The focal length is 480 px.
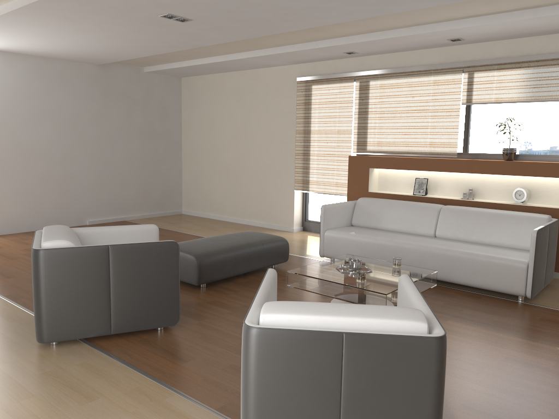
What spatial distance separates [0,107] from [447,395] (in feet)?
21.7

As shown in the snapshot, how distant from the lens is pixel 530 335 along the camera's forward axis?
3.48 m

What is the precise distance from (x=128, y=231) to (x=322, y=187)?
366cm

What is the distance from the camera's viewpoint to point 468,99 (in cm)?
557

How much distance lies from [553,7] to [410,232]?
251 centimetres

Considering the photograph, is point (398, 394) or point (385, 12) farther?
point (385, 12)

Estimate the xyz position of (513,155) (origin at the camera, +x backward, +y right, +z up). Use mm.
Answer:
(-5347, 2584, 600)

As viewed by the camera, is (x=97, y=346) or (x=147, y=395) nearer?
(x=147, y=395)

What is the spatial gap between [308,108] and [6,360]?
5.18 meters

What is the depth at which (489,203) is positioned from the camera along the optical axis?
5.44 m

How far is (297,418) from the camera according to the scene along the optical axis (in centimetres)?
180

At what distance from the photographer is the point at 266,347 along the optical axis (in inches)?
69.9

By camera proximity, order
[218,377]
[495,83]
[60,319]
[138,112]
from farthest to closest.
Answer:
[138,112] > [495,83] > [60,319] > [218,377]

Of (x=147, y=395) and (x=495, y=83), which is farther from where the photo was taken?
(x=495, y=83)

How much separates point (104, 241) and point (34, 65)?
14.4 ft

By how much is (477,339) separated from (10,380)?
297cm

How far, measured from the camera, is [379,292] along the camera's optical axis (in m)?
3.44

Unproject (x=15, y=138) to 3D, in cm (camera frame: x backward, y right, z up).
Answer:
(-679, -370, 99)

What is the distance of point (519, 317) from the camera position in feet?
12.7

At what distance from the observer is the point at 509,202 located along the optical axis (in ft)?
18.1

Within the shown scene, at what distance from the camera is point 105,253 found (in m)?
3.14

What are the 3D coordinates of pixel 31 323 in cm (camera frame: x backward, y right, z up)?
(-353, -181, -83)

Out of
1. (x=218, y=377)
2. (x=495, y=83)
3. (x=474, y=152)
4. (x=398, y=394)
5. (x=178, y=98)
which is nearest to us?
(x=398, y=394)
